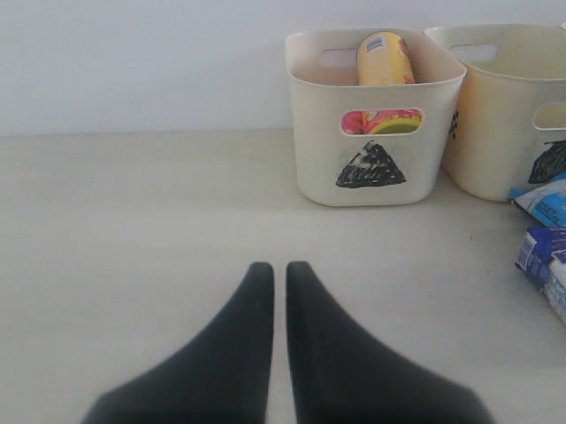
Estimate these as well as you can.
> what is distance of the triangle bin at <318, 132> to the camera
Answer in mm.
around 438mm
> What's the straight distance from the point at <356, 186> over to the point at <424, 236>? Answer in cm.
around 8.6cm
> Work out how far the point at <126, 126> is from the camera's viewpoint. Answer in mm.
around 692mm
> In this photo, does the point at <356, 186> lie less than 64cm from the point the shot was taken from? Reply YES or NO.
YES
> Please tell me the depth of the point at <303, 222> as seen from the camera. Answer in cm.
around 47.8cm
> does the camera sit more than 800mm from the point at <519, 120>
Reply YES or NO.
NO
